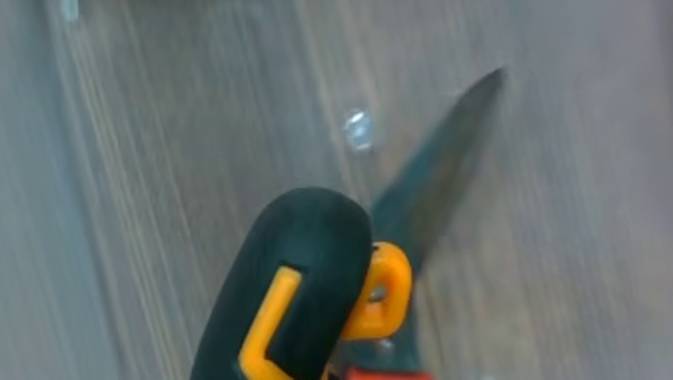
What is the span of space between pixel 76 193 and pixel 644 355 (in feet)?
0.529

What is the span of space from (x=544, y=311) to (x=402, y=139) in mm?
60

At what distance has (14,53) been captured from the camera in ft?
0.569

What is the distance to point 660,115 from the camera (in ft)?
0.586

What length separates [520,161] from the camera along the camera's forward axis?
179 mm

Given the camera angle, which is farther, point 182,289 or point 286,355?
point 182,289

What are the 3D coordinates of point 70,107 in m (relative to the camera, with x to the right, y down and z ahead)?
(-0.075, -0.024, 0.175)

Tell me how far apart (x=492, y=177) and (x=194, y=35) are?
8.8 centimetres

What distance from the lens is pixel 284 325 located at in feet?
0.218

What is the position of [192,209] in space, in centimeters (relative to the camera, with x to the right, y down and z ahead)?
(-4.0, 0.5, 17.8)

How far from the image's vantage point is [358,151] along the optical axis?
0.177m

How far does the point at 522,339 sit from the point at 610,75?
2.85 inches

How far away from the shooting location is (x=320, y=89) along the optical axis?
17.6 centimetres

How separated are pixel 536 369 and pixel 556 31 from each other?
3.52 inches

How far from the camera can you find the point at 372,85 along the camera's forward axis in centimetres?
17.6

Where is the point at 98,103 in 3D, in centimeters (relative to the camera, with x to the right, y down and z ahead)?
(-6.7, -2.5, 17.5)

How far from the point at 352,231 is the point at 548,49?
0.126 meters

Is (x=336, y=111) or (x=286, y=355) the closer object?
(x=286, y=355)

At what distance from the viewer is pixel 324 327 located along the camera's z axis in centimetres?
6.7

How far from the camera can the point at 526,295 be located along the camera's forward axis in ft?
0.597

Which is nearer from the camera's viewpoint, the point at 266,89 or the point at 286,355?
the point at 286,355
